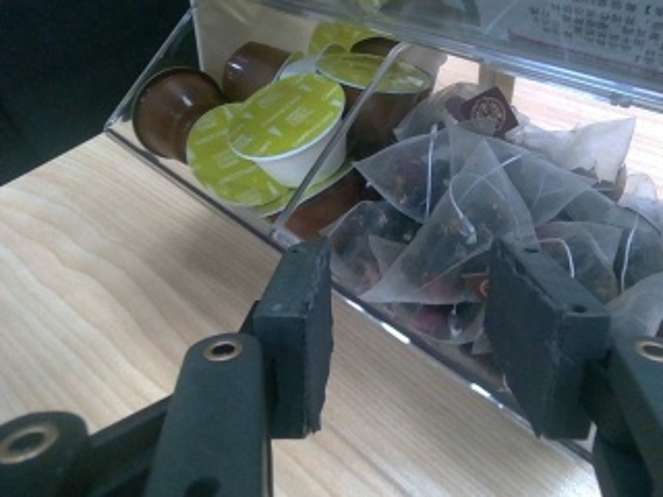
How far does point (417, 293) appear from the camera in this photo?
0.154 meters

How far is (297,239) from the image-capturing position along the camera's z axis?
0.180 metres

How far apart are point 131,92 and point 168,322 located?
0.121m

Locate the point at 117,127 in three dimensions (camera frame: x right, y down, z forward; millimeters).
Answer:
(-108, -61, 238)

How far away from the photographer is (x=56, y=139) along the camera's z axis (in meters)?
1.008

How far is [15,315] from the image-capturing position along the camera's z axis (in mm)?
270

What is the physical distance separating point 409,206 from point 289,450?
114 millimetres

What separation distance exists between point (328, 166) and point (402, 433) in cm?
11.6

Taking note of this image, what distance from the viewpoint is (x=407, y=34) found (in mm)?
152

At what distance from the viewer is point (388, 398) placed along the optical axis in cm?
19.9

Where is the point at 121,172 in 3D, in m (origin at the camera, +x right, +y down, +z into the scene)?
(-0.157, -0.057, 0.353)

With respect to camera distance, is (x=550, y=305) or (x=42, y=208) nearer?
(x=550, y=305)

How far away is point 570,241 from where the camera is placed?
140mm

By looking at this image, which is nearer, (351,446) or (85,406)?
(351,446)

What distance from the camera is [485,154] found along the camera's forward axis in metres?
0.163

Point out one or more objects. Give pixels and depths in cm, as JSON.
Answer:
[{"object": "green-lidded capsules", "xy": [266, 129], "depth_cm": 19.2}]

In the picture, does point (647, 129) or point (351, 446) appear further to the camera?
point (647, 129)

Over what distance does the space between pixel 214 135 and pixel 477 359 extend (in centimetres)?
15.2
